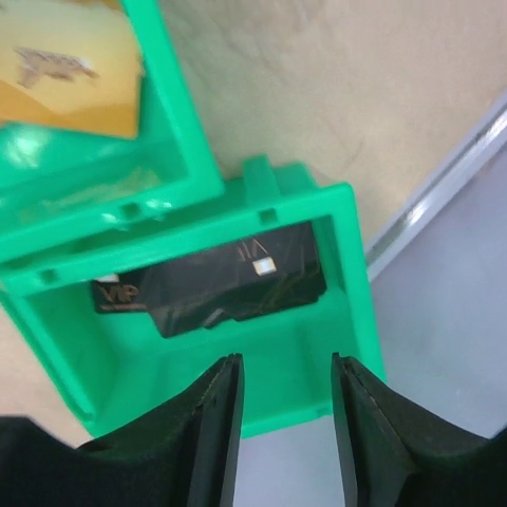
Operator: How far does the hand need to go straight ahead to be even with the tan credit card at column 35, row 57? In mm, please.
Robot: Approximately 128 mm.
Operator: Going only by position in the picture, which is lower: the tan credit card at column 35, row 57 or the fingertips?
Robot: The fingertips.
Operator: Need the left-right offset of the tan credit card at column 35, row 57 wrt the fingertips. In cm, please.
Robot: Left 11.2 cm.
